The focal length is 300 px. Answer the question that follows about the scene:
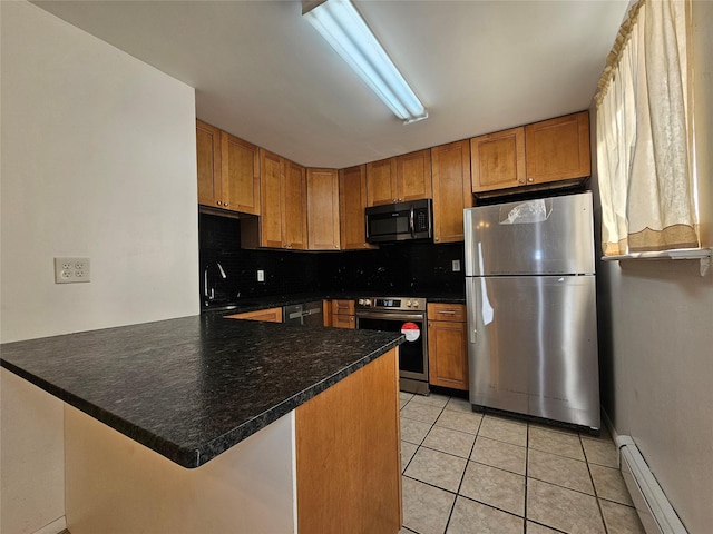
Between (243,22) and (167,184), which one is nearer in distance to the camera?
(243,22)

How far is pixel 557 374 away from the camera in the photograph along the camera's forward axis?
2.06 meters

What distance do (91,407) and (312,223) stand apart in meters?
2.85

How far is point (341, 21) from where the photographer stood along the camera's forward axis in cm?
128

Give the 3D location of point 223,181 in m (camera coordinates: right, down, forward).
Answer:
(-1.06, -0.68, 2.38)

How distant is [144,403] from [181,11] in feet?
5.23

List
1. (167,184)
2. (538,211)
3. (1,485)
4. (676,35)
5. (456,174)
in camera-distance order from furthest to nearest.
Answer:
(456,174) → (538,211) → (167,184) → (1,485) → (676,35)

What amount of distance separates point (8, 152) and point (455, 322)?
2.79 meters

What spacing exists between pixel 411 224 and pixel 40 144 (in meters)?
2.54

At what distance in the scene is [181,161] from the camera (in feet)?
5.89

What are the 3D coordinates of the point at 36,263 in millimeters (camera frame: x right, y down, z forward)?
(-1346, -16, 1260)

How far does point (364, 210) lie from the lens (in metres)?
3.28

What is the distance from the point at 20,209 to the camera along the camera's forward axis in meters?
1.22

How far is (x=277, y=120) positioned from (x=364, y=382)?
2079 millimetres

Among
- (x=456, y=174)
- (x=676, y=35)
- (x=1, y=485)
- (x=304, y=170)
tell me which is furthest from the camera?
(x=304, y=170)

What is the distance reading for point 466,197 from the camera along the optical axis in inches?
109

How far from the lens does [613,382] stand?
6.34 feet

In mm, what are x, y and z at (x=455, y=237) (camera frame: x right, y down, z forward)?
(932, -279, 2832)

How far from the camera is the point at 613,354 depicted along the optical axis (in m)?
1.90

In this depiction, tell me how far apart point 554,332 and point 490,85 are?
1.70 meters

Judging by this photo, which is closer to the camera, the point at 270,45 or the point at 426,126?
the point at 270,45

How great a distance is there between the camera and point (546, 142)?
7.91ft

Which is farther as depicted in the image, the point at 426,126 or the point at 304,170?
the point at 304,170
